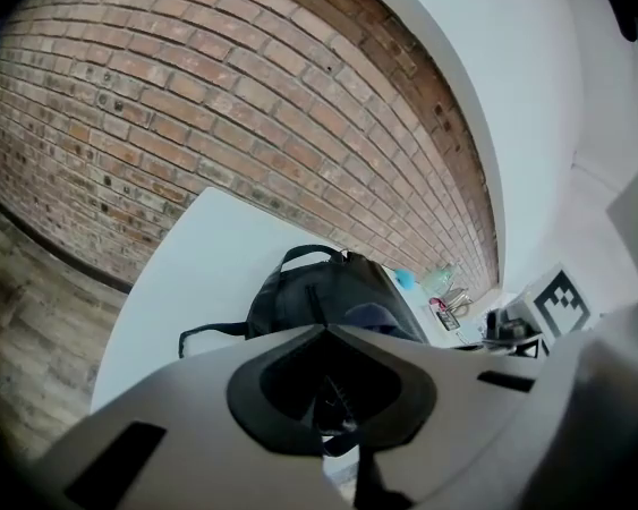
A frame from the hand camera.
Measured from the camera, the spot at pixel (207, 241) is 302 millimeters away.
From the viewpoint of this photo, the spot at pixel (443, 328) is 743 millimeters away.
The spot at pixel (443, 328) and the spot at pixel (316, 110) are 1078 millimeters apart.
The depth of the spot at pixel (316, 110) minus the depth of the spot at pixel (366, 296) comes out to 68 millimeters.
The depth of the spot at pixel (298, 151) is 429 millimeters.
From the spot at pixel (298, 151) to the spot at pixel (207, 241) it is 335 millimeters.
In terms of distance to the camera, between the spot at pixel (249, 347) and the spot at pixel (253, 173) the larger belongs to the spot at pixel (253, 173).
